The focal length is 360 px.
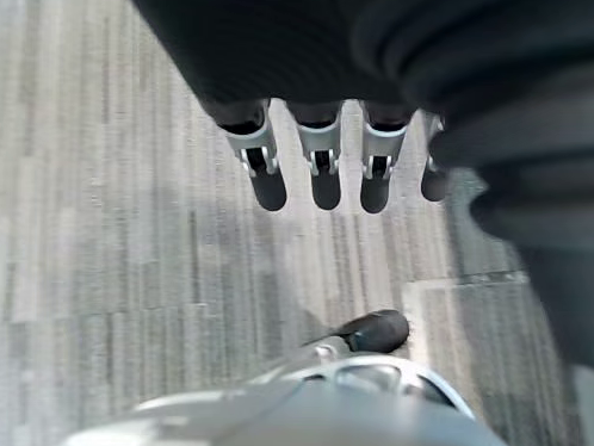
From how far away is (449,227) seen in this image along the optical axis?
1.858 ft

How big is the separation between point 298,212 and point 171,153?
0.230 meters

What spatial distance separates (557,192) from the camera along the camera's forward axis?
5.7 cm

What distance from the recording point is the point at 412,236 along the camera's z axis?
0.571m

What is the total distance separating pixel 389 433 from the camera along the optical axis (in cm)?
14.6

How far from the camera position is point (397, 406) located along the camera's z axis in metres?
0.165

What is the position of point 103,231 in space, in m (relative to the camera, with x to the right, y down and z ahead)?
(-0.302, 0.015, 0.613)

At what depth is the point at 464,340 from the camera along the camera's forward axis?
534 mm

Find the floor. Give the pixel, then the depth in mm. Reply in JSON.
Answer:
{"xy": [93, 214], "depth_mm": 619}

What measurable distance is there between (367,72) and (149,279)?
587mm

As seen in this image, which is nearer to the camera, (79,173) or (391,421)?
(391,421)

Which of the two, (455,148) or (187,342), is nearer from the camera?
(455,148)

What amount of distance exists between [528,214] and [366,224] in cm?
52.7

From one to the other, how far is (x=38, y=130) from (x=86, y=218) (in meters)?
0.171

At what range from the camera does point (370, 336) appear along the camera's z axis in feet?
1.644

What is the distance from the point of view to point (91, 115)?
2.130 ft

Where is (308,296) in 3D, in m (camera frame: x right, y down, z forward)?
(0.018, 0.117, 0.573)

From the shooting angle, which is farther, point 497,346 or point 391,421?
point 497,346
